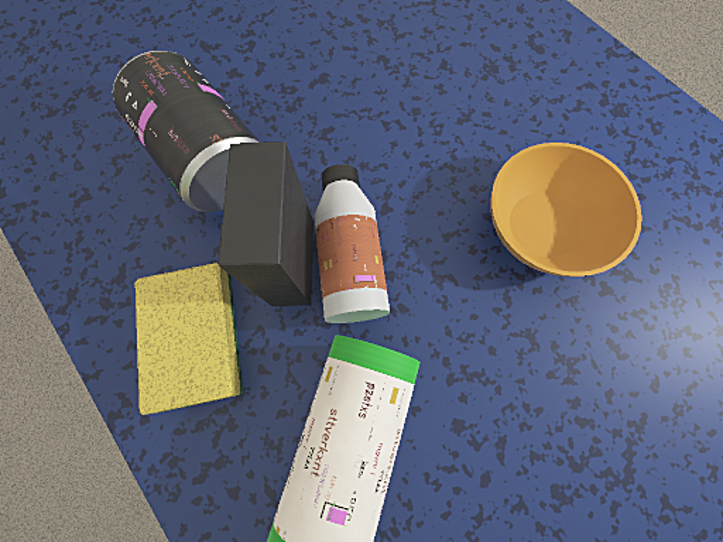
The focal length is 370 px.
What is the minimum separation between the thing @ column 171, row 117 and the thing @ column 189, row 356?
about 4.5cm

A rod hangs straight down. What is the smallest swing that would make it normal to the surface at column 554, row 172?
about 52 degrees

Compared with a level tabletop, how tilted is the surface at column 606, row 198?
about 60 degrees

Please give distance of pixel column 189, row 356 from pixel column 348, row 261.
about 13.0cm

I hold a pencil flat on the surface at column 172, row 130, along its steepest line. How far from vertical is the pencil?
about 73 degrees

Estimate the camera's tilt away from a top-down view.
about 16 degrees

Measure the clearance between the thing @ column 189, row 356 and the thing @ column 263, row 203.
about 3.0cm

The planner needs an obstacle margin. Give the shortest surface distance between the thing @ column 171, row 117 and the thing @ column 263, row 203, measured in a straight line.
about 3.2cm

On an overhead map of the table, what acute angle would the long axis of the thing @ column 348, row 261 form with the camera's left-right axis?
about 83 degrees

